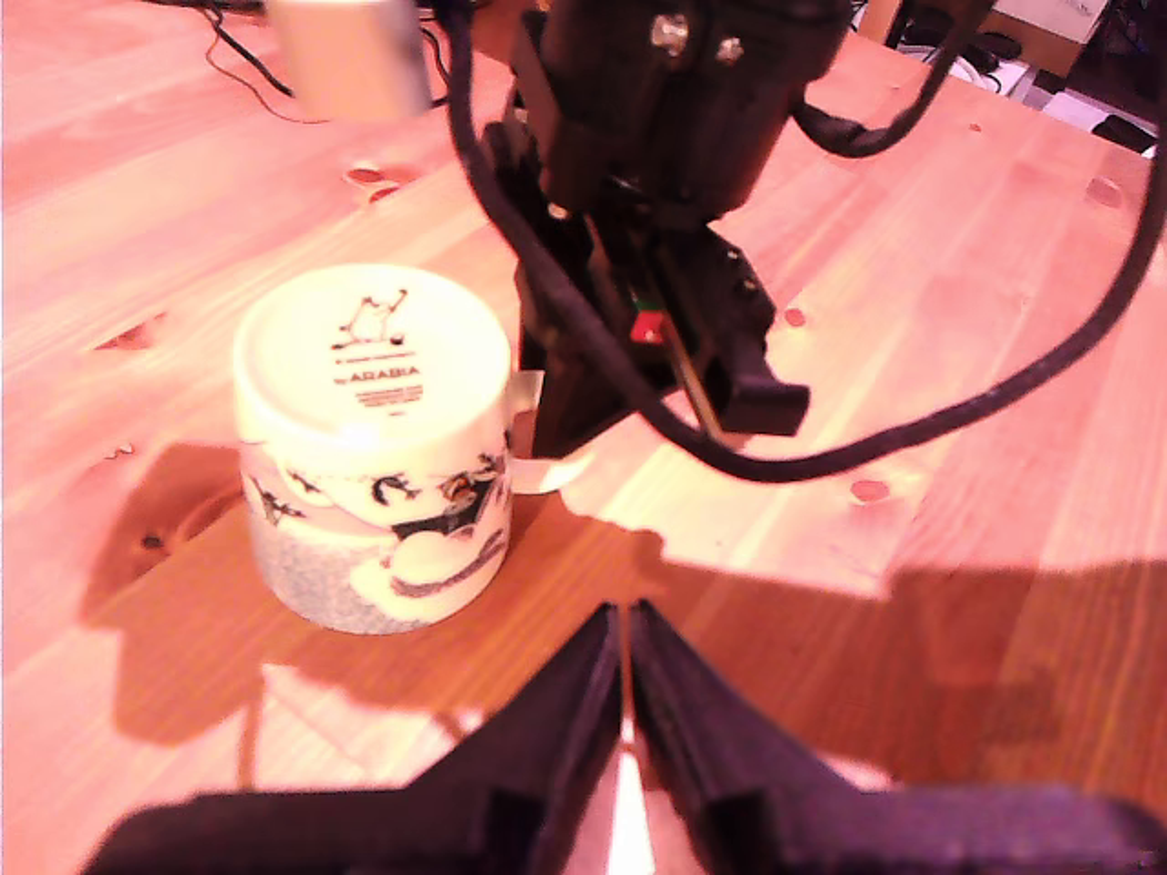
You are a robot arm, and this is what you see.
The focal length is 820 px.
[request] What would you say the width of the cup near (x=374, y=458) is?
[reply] 8.4 centimetres.
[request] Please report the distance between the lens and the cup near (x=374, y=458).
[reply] 19.8 centimetres.
